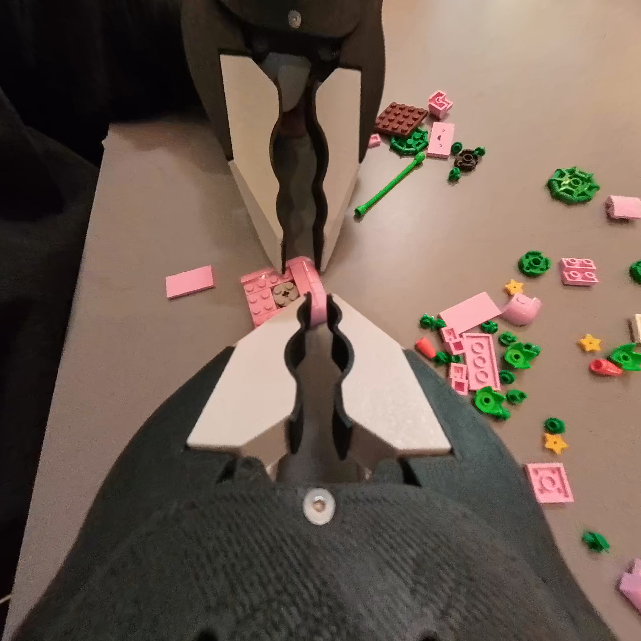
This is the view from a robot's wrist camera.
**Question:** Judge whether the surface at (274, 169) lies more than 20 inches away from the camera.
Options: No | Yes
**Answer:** No

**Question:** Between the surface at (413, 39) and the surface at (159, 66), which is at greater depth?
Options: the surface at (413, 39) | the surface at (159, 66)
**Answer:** the surface at (413, 39)

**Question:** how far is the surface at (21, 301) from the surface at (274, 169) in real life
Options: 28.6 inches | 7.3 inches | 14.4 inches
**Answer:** 7.3 inches

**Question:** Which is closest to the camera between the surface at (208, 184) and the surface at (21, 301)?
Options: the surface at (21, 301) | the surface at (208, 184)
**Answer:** the surface at (21, 301)

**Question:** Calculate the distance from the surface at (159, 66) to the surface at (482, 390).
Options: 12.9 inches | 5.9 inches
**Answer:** 12.9 inches

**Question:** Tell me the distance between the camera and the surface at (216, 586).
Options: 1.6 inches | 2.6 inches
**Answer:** 1.6 inches

